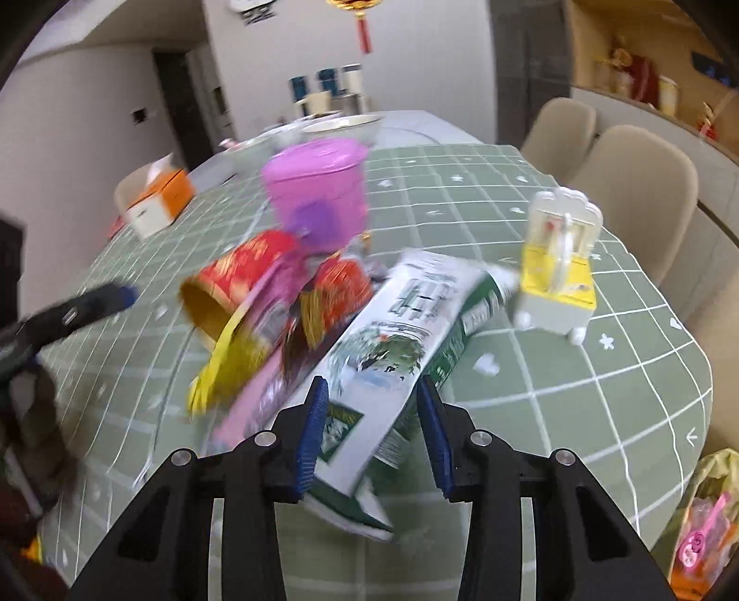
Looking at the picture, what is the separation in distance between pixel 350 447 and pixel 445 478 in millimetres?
47

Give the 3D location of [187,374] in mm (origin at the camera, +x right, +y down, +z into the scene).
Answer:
(-142, 56, 187)

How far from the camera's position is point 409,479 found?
0.398 ft

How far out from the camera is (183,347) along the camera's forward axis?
20.6 cm

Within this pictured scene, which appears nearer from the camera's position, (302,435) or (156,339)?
(302,435)

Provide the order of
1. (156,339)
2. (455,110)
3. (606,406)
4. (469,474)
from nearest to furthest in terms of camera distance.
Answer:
(469,474) → (606,406) → (156,339) → (455,110)

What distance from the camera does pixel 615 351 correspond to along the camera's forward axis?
0.146 m

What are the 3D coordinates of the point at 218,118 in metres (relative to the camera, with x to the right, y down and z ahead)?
(-2.238, -2.738, 3.228)

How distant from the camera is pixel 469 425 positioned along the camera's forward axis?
0.268 feet

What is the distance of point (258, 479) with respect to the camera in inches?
2.33

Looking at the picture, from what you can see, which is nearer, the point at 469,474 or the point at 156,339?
the point at 469,474

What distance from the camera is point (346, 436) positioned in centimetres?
10.3

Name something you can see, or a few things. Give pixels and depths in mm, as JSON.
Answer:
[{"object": "green-and-white wrapper", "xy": [394, 344], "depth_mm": 124}, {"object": "glossy foil wrappers", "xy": [324, 302], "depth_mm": 144}]

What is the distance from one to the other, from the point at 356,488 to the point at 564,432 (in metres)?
0.117

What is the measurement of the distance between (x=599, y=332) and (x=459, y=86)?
201.5 centimetres

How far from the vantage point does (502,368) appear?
158mm

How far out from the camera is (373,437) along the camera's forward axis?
101 mm

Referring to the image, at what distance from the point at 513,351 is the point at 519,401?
3.5 cm
